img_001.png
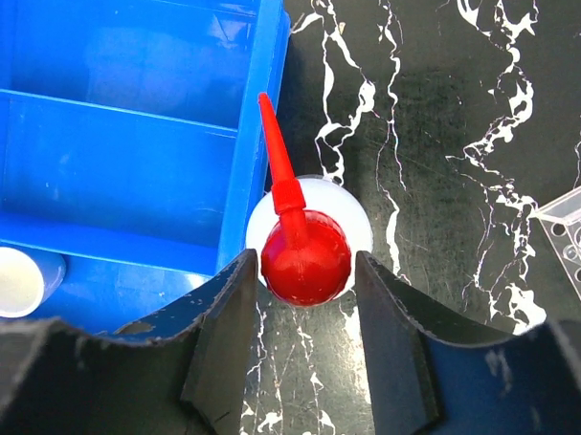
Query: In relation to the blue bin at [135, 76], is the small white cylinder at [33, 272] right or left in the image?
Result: Left
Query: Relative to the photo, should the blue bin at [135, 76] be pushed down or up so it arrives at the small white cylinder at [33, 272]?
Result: Down
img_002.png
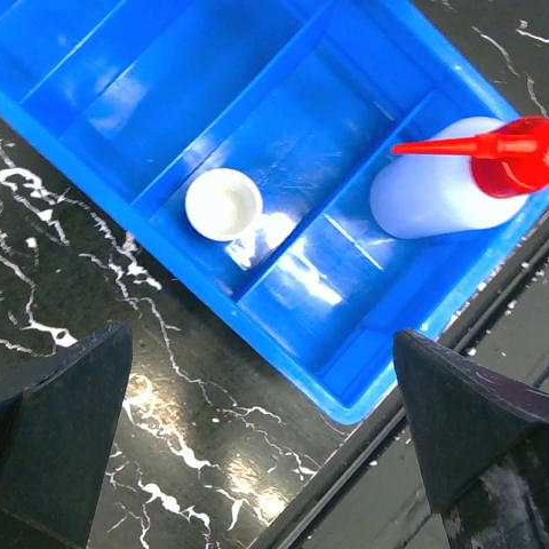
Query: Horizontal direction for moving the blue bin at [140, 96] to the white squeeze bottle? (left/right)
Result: Right
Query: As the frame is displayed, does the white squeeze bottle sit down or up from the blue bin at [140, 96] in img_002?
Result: Down
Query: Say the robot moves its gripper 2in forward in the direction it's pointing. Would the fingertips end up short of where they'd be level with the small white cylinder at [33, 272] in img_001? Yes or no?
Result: No
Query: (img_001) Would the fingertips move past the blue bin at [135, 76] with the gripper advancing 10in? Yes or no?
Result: Yes
